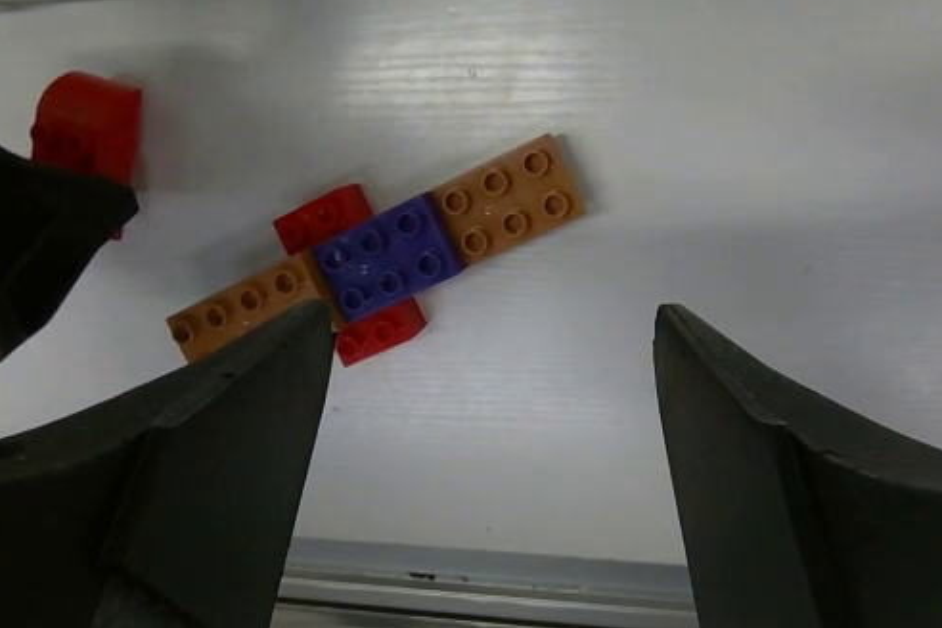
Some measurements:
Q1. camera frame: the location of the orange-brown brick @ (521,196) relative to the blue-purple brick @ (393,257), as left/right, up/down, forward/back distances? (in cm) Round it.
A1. 5 right, 2 up and 0 back

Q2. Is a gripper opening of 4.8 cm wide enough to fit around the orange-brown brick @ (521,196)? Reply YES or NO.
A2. YES

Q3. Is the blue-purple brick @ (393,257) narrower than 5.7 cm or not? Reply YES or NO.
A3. YES

